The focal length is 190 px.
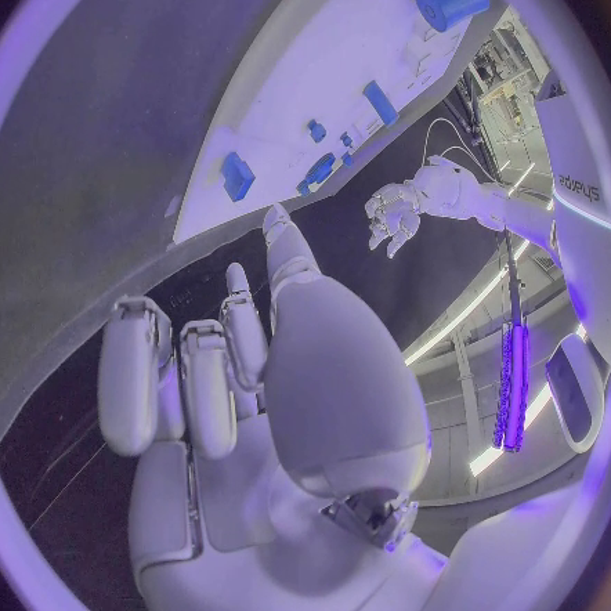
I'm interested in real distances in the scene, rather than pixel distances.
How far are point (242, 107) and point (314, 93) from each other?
57 mm

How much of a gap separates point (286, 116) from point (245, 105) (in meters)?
0.043

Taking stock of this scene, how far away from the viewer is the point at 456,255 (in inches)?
42.76

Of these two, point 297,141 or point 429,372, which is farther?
point 429,372

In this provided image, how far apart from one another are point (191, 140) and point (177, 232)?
0.091 metres

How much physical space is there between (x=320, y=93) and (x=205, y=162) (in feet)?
0.304

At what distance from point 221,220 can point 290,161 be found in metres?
0.104

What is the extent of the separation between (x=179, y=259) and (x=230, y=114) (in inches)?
6.89

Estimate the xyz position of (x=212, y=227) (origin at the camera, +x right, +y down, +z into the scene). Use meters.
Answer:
(-0.113, -0.077, 0.202)

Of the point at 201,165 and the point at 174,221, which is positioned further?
the point at 174,221

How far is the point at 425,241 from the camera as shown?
1055mm

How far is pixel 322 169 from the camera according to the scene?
0.275 metres

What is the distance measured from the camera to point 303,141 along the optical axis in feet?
0.546

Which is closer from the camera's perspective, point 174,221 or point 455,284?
point 174,221

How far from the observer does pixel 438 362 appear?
8.781ft

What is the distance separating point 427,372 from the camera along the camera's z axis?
2746mm

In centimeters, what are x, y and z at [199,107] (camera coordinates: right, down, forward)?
(-5.4, -8.4, 6.6)

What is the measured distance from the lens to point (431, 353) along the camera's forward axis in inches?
106.90

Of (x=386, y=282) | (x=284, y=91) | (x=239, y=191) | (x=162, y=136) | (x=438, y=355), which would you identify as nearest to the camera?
(x=162, y=136)

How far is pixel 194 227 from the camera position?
165 mm

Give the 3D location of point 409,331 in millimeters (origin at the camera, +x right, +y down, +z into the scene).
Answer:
(792, 156, 1294)

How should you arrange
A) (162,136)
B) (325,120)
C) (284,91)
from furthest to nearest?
(325,120)
(284,91)
(162,136)

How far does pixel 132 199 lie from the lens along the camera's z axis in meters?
0.075
